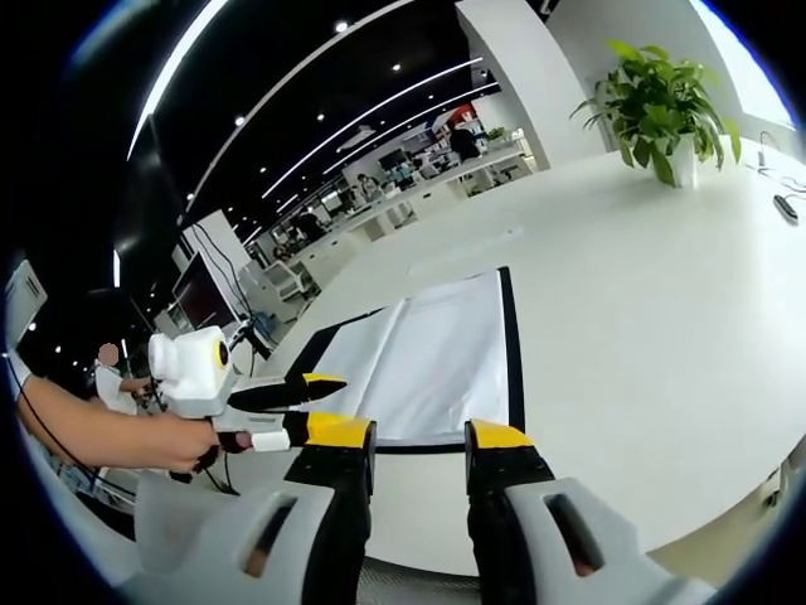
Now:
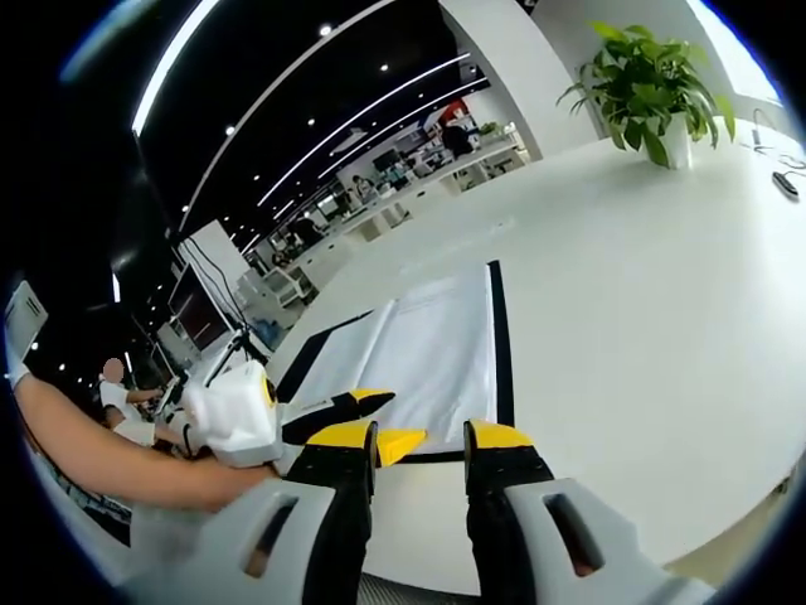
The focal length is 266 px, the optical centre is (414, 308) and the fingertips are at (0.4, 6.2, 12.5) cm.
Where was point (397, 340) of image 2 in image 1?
[408, 339]
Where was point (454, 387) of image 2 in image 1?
[464, 384]
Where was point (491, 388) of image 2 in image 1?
[503, 385]
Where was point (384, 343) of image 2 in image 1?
[395, 341]
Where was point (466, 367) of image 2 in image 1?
[476, 366]
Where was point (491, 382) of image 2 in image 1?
[503, 380]
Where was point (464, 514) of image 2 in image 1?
[465, 514]
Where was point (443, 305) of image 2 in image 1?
[454, 307]
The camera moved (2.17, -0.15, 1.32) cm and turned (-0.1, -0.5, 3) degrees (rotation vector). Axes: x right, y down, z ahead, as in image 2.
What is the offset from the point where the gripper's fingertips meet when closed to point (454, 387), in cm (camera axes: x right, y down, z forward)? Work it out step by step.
Match in image 1: (464, 384)
Lens distortion: too large to triangulate
Depth: about 24.5 cm
Right of the camera: about 3.8 cm
Down from the camera: about 7.6 cm
Offset = (right, down, depth) - fingertips = (3.8, 7.6, 24.5) - (0.4, 6.2, 12.5) = (3.4, 1.4, 12.0) cm
Between the fingers? no
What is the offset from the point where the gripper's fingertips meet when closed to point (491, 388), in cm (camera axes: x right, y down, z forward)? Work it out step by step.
Match in image 1: (503, 385)
Lens distortion: too large to triangulate
Depth: about 22.5 cm
Right of the camera: about 7.0 cm
Down from the camera: about 7.3 cm
Offset = (right, down, depth) - fingertips = (7.0, 7.3, 22.5) - (0.4, 6.2, 12.5) = (6.6, 1.1, 10.0) cm
Between the fingers? no
